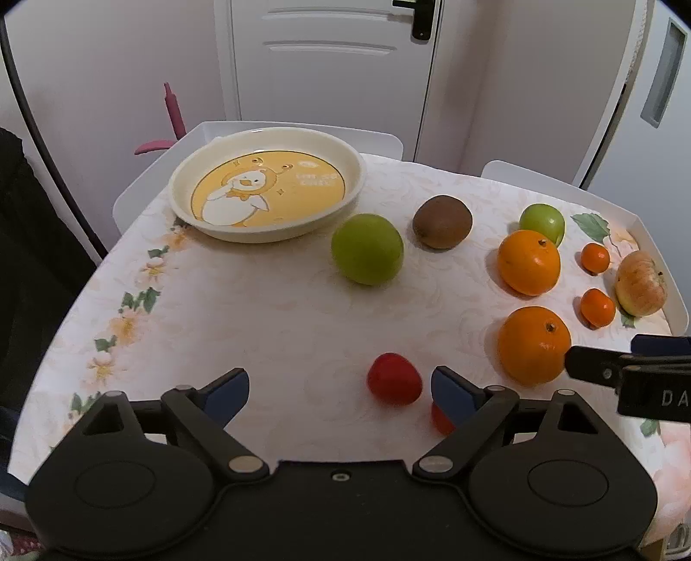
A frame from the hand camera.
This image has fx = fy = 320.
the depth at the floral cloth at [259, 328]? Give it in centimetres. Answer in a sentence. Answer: In this image, the depth of the floral cloth at [259, 328] is roughly 22.7 centimetres.
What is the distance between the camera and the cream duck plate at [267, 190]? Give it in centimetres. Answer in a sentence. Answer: The estimated depth of the cream duck plate at [267, 190] from the camera is 31.7 centimetres.
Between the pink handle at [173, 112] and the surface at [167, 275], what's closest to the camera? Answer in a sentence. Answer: Of the pink handle at [173, 112] and the surface at [167, 275], the camera is closer to the surface at [167, 275].
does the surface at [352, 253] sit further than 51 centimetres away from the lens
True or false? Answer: False
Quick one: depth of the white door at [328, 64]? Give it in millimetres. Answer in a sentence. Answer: The white door at [328, 64] has a depth from the camera of 956 millimetres.
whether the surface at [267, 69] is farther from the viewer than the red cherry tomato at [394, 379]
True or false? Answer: True
